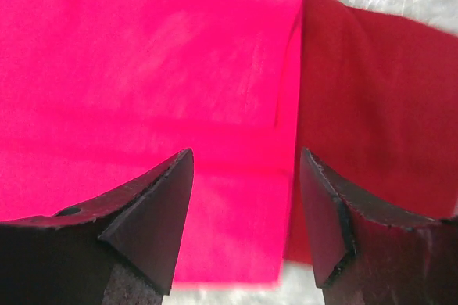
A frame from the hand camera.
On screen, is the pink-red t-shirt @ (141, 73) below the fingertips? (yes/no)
No.

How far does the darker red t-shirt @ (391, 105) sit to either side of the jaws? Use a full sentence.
The off-center distance of the darker red t-shirt @ (391, 105) from the gripper centerline is 11.0 centimeters right.

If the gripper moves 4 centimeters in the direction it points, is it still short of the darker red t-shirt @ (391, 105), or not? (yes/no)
yes

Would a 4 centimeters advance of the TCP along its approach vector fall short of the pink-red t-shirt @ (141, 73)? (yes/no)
yes

